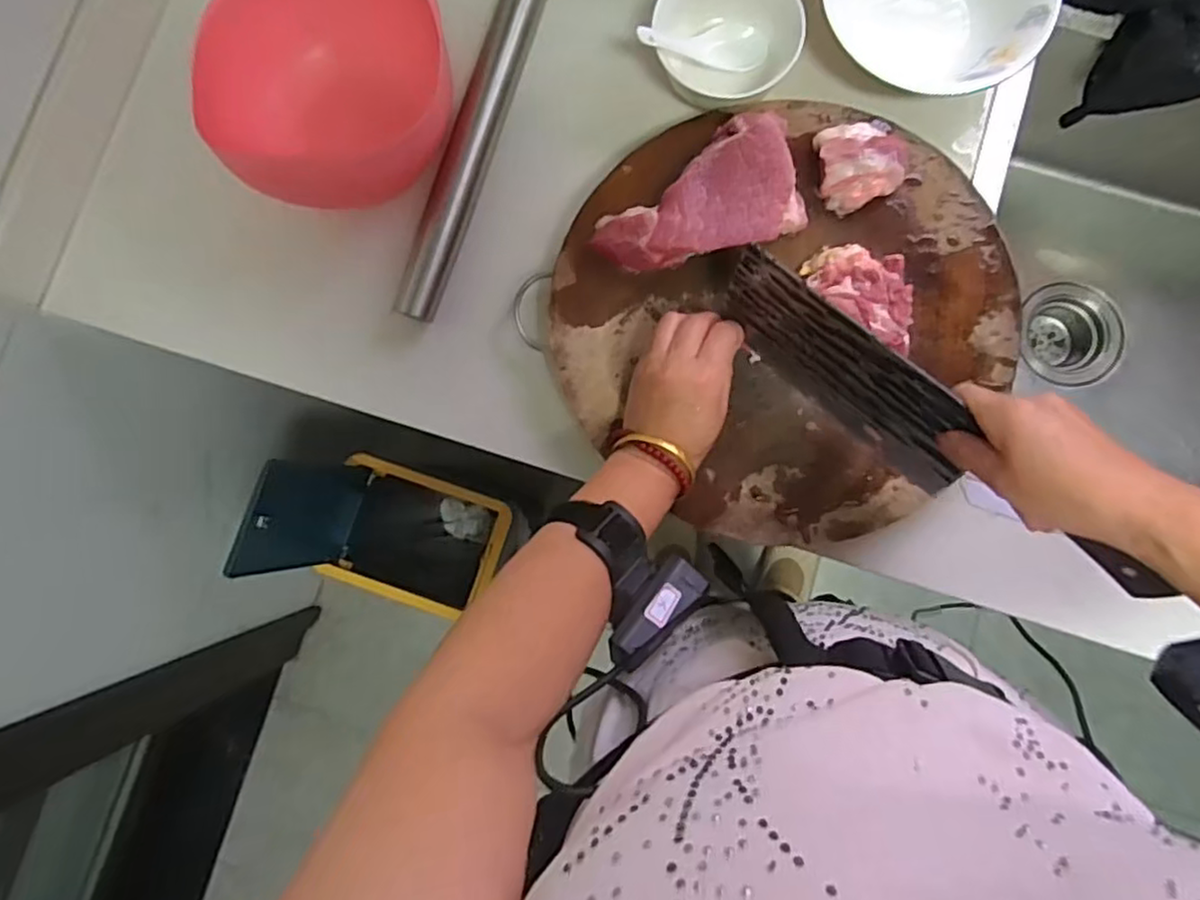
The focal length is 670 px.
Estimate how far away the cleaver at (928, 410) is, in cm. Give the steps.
Edge pixels: (731, 259), (1158, 598)
Actual size ≈ 35.5 cm
Apparent size = √((1158 − 731)² + (598 − 259)²) = 545 px
Depth = focal length × actual size ÷ apparent size = 670 × 35.5 ÷ 545 = 43.6 cm
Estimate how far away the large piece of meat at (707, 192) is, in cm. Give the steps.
Edge pixels: (590, 241), (796, 186)
Actual size ≈ 15.6 cm
Apparent size = √((796 − 590)² + (241 − 186)²) = 213 px
Depth = focal length × actual size ÷ apparent size = 670 × 15.6 ÷ 213 = 49.1 cm
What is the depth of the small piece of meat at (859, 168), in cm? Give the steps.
Edge pixels: (842, 123), (842, 217)
Actual size ≈ 6.9 cm
Apparent size = 217 − 123 = 94 px
Depth = focal length × actual size ÷ apparent size = 670 × 6.9 ÷ 94 = 49.2 cm
